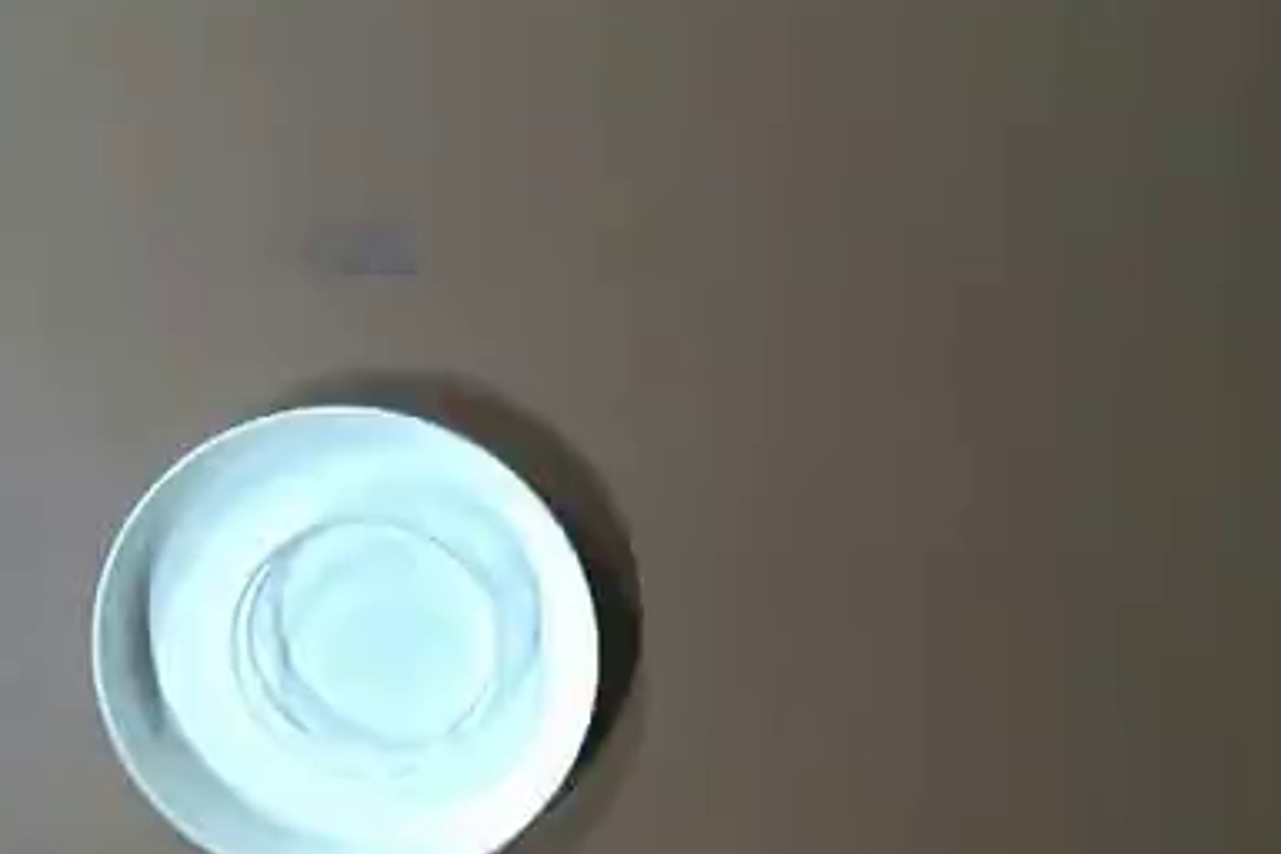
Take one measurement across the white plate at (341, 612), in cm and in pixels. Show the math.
True size ≈ 18.4 cm
Edge pixels: (95, 650), (595, 650)
Apparent size = 595 − 95 = 500 px
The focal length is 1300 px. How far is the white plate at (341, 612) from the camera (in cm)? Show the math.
Distance from the camera = focal length × true size ÷ apparent size = 1300 × 18.4 ÷ 500 = 47.8 cm
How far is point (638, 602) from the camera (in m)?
0.482
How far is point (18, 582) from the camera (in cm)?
48.6
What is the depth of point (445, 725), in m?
0.492
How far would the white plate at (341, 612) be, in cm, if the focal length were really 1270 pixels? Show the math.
Distance from the camera = focal length × true size ÷ apparent size = 1270 × 18.4 ÷ 500 = 46.7 cm
